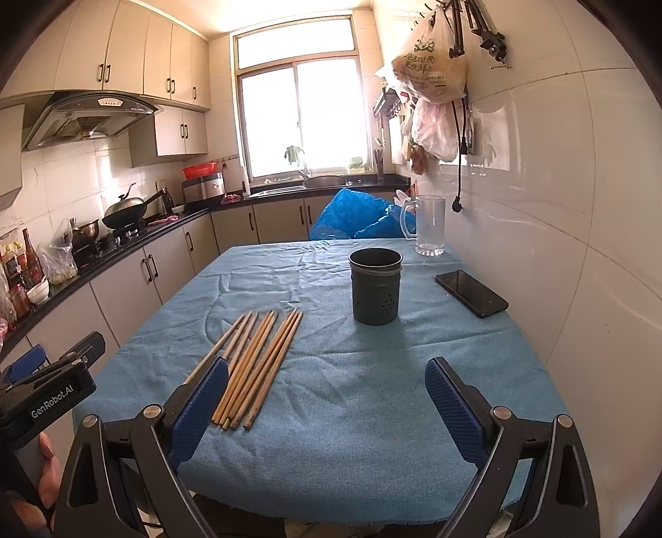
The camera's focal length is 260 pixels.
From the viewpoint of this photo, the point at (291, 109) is 186.8 centimeters away.
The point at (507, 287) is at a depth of 53.1 centimeters.
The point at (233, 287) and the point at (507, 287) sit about 67.3 centimeters from each other.
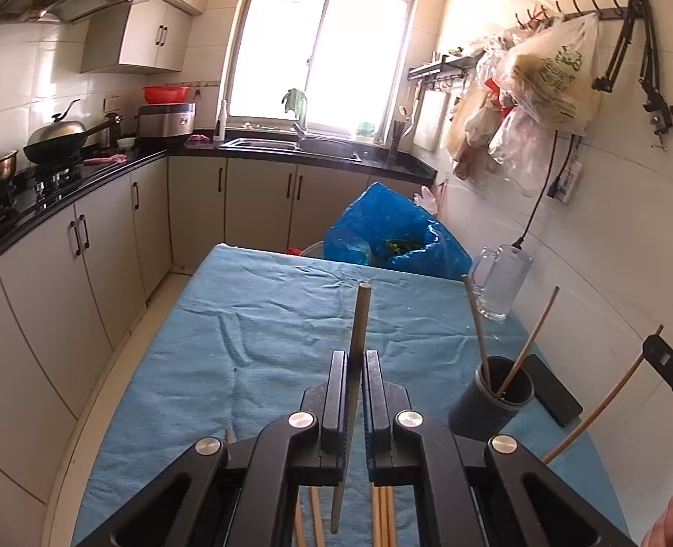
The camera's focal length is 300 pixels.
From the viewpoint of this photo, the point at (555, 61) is 39.9 centimeters away.
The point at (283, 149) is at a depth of 147.4 centimeters.
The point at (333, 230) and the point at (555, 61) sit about 73.2 centimeters from each other.
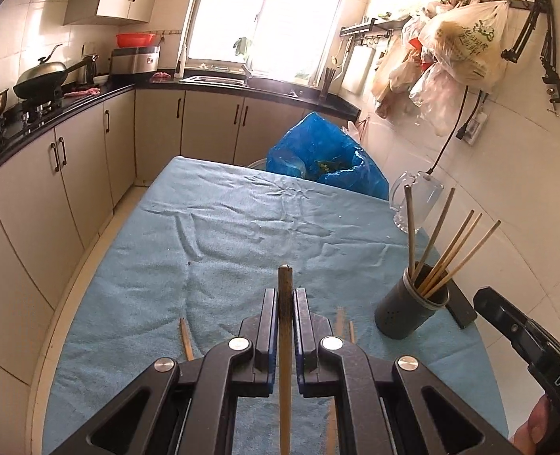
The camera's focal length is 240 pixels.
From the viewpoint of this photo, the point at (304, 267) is 39.5 centimeters away.
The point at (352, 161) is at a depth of 77.1 centimeters.
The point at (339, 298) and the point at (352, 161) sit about 54.7 centimeters from each other.
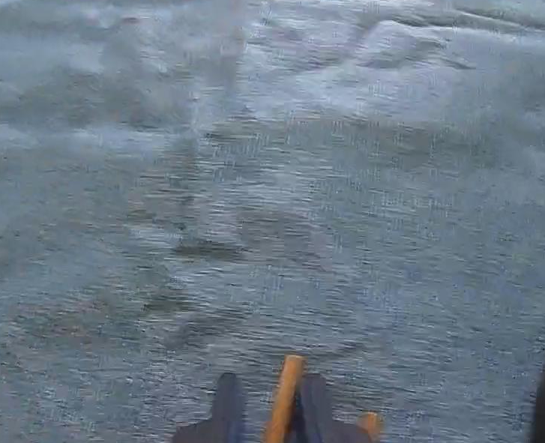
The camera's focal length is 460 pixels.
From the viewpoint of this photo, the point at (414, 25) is 19.5 centimeters away.
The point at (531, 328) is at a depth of 12.9 centimeters.
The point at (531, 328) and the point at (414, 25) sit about 14.3 centimeters from each other.
